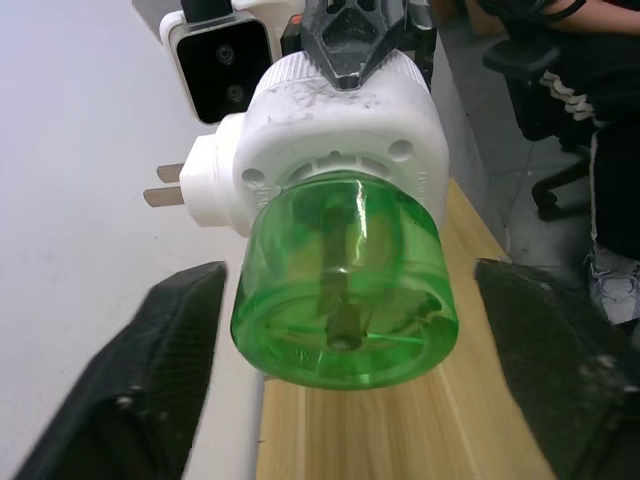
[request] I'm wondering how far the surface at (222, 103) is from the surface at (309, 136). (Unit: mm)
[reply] 102 mm
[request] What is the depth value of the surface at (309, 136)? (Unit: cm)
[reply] 9.6 cm
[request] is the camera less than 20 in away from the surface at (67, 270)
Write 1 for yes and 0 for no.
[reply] 1
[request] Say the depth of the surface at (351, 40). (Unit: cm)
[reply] 10.4 cm
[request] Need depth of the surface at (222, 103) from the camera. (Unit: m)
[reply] 0.181 m
